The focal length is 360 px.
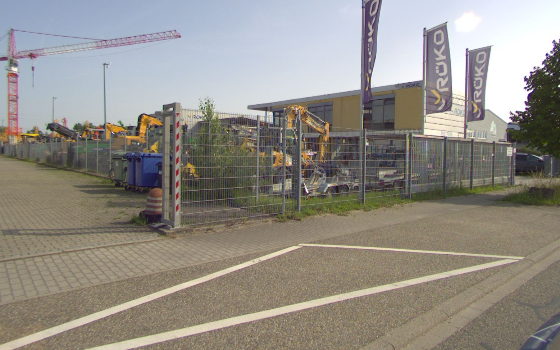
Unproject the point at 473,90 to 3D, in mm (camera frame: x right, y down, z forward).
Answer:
(8468, -3598, 16211)

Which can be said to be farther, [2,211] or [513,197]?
[513,197]

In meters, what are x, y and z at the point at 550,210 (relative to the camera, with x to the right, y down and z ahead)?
(7.47, 0.93, 10.51)

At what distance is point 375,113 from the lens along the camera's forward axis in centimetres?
4082

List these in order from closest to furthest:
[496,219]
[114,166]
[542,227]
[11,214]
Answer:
[11,214], [542,227], [496,219], [114,166]

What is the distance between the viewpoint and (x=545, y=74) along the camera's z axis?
1349 centimetres

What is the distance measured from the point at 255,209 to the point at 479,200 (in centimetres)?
786

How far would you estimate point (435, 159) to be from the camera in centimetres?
1326

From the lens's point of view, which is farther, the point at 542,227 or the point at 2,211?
the point at 542,227

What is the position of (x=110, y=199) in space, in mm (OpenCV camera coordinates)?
(-4890, 670, 9991)

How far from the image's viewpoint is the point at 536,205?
37.4ft

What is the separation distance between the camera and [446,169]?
43.6 feet

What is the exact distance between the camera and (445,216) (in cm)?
869

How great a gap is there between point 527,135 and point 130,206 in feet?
47.3

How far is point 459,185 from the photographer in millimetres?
13930

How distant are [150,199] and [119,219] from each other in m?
0.95

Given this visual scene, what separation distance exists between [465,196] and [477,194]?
1444 millimetres

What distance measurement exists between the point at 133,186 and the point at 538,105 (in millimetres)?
14505

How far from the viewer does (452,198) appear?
12.3 metres

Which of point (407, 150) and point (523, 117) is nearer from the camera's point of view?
point (407, 150)

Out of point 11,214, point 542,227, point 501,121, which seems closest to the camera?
point 11,214

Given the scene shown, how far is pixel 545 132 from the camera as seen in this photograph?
43.7 ft

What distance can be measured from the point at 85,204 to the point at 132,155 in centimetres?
344
